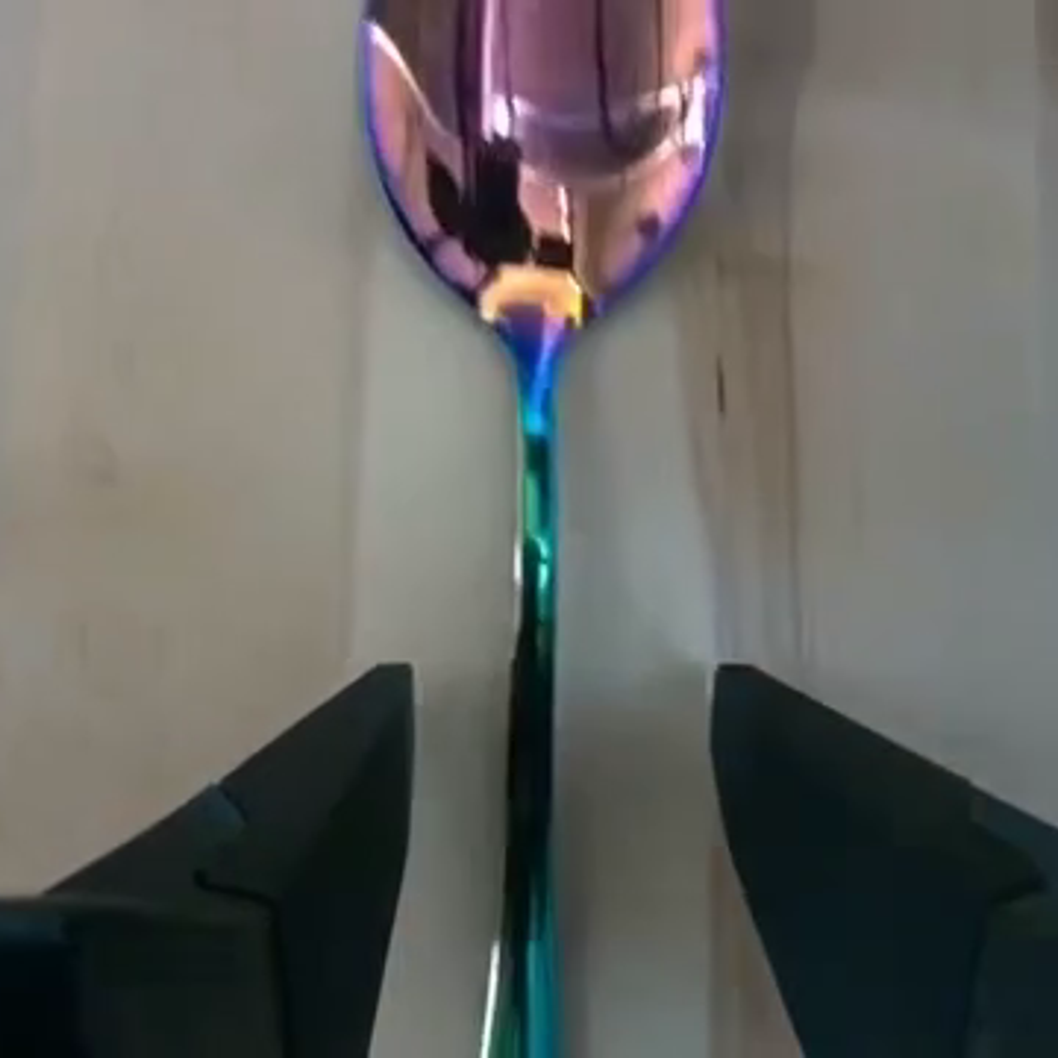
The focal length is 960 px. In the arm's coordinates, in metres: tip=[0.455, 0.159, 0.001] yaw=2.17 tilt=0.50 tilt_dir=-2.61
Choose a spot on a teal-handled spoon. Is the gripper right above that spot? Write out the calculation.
Teal-handled spoon: at (539, 98)
Going straight down, the gripper lands at: (565, 703)
Error right in the picture ≈ -0.003 m
Error up in the picture ≈ 0.071 m
Picture right, in the arm's axes = (cos(yaw), sin(yaw)) = (cos(2.17), sin(2.17)) = (-0.564, 0.826)
Picture up, in the arm's axes = (-sin(yaw), cos(yaw)) = (-0.826, -0.564)
Move = error right × picture right + error up × picture up = -0.003 × (-0.564, 0.826) + 0.071 × (-0.826, -0.564) = (-0.057, -0.043) m
New position = tip + move = (0.455, 0.159) + (-0.057, -0.043) = (0.398, 0.116) m
Length of the move = √((-0.057)² + (-0.043)²) = 0.071 m
Lined up (within 0.02 m)? 0.071 ≥ 0.02, so no
